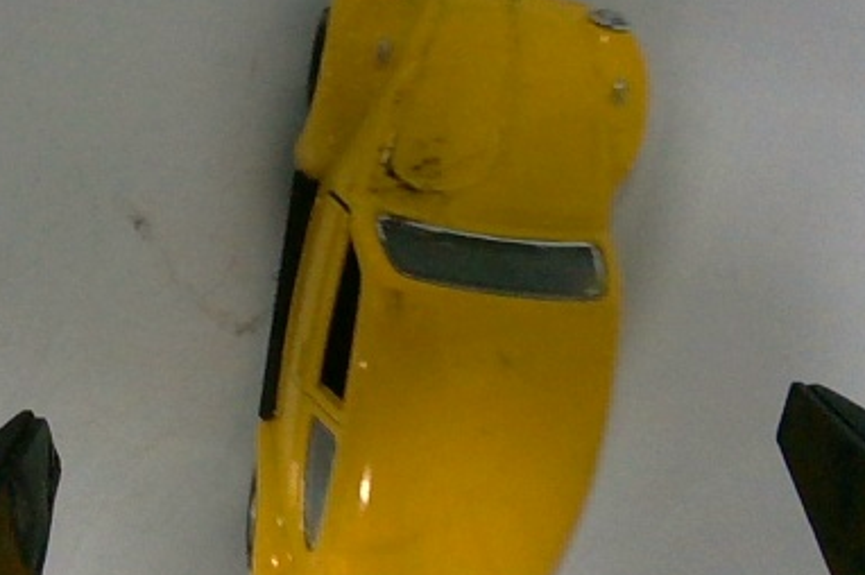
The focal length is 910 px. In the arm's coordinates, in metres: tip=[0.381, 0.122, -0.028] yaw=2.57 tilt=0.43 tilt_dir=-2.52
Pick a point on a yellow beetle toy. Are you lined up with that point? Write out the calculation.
Yellow beetle toy: pixel (454, 320)
Spot straight below the gripper: (374, 415)
Gap right in the picture ≈ 0.009 m
Gap up in the picture ≈ 0.010 m
Picture right, in the arm's axes = (cos(yaw), sin(yaw)) = (cos(2.57), sin(2.57)) = (-0.841, 0.541)
Picture up, in the arm's axes = (-sin(yaw), cos(yaw)) = (-0.541, -0.841)
Move = gap right × picture right + gap up × picture up = 0.009 × (-0.841, 0.541) + 0.010 × (-0.541, -0.841) = (-0.013, -0.004) m
Goal = tip + move = (0.381, 0.122) + (-0.013, -0.004) = (0.368, 0.118) m
Length of the move = √((-0.013)² + (-0.004)²) = 0.014 m
Lined up (within 0.02 m)? 0.014 < 0.02, so yes
